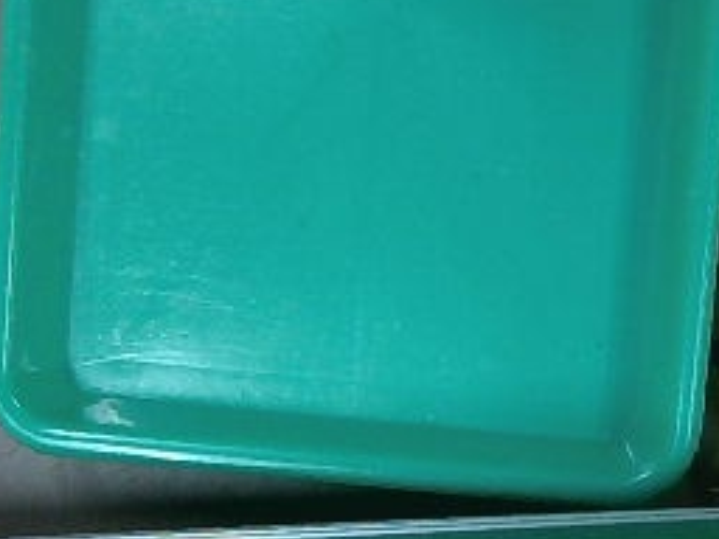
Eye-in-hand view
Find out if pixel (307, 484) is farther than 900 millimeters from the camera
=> No
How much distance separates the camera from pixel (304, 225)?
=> 487 millimeters
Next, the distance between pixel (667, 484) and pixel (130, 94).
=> 238 millimeters
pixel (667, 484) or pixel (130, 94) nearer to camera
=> Pixel (667, 484)
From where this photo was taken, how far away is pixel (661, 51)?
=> 462 millimeters
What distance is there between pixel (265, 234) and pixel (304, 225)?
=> 15 millimeters
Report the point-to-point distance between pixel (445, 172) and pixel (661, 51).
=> 88 millimeters
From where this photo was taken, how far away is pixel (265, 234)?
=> 489 millimeters
